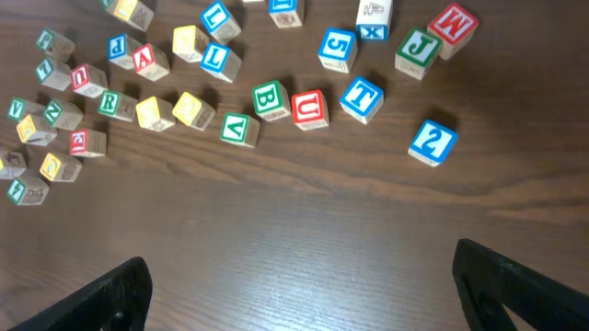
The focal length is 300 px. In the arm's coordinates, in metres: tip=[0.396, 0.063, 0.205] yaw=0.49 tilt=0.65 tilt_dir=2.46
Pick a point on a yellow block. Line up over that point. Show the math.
Yellow block: pixel (189, 106)
Spot straight below the gripper: (353, 233)
Error right in the image ≈ -0.174 m
Error up in the image ≈ 0.137 m
Image right, in the arm's axes = (cos(yaw), sin(yaw)) = (cos(0.49), sin(0.49)) = (0.882, 0.471)
Image up, in the arm's axes = (-sin(yaw), cos(yaw)) = (-0.471, 0.882)
Move = error right × image right + error up × image up = -0.174 × (0.882, 0.471) + 0.137 × (-0.471, 0.882) = (-0.218, 0.039) m
New position = tip + move = (0.396, 0.063) + (-0.218, 0.039) = (0.178, 0.102) m
Length of the move = √((-0.218)² + 0.039²) = 0.221 m
Lined up before moving (within 0.02 m)? 0.221 ≥ 0.02, so no
